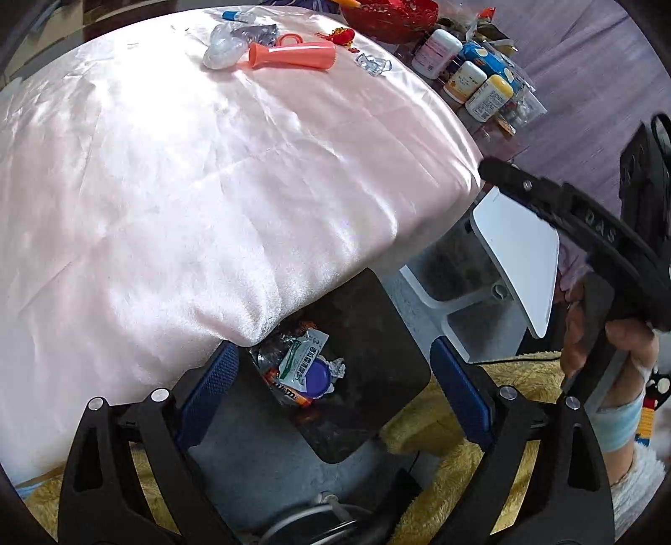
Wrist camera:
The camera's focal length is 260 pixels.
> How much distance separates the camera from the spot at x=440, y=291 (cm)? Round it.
69
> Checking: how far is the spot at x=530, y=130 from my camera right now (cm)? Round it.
107
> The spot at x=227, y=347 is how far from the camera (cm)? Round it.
10
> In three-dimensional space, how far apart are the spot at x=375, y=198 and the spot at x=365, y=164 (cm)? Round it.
3
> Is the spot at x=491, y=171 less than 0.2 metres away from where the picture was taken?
Yep
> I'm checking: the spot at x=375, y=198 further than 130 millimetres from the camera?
Yep
